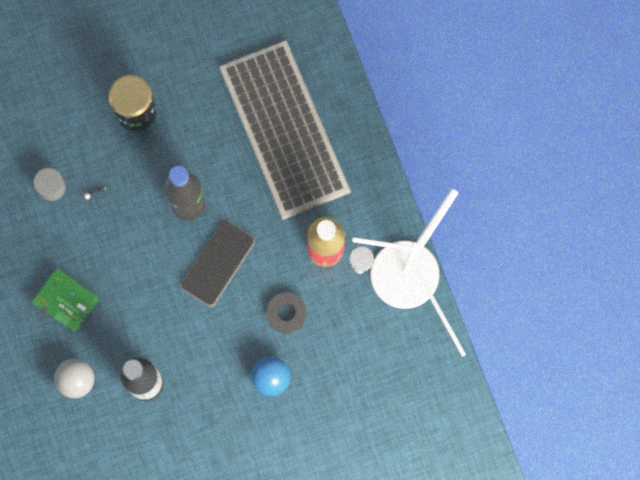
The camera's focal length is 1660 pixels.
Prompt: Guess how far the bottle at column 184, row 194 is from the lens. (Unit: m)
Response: 2.77

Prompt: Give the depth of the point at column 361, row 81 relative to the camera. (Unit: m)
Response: 2.98

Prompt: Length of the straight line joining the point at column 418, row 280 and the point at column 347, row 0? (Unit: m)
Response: 1.27

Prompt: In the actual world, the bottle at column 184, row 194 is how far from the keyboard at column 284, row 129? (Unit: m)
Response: 0.27

